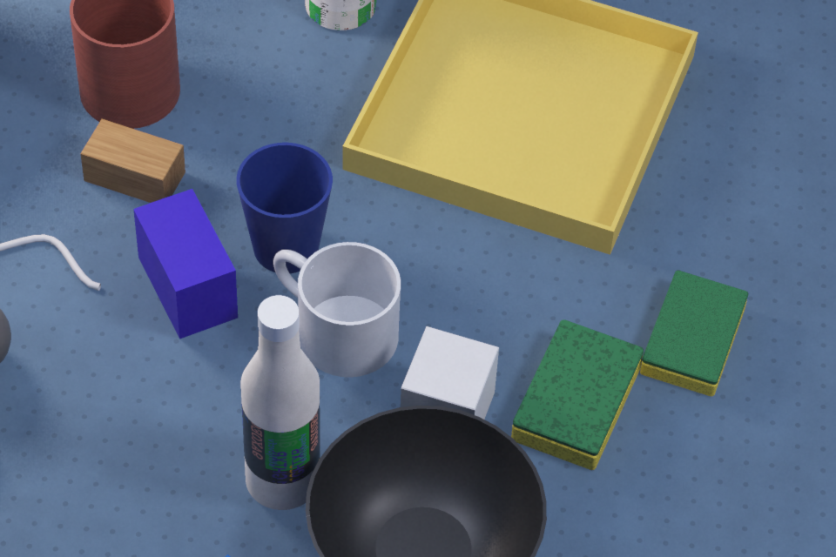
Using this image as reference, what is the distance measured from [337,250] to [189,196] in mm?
137

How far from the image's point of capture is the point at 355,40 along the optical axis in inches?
88.62

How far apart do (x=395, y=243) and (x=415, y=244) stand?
1.7 centimetres

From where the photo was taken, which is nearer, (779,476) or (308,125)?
(779,476)

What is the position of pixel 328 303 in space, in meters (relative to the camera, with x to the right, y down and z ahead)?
(-0.076, 0.021, 2.069)

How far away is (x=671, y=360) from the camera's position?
2.020 meters

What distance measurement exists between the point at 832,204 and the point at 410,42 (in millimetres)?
412

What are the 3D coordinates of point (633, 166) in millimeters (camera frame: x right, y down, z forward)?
(191, -99, 2169)

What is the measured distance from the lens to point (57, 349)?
2.037 meters

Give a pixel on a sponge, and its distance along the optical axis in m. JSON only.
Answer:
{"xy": [577, 394], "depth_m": 1.992}

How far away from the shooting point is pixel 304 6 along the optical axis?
227.4cm

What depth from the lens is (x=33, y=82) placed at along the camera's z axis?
7.248ft

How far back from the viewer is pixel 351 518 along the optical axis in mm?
1932

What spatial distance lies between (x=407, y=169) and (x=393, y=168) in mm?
15

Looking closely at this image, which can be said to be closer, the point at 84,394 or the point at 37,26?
the point at 84,394

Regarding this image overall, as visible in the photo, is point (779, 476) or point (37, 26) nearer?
point (779, 476)

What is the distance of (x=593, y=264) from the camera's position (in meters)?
2.107

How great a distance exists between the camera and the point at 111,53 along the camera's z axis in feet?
6.888

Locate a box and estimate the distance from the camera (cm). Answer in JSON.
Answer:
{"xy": [451, 373], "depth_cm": 195.3}
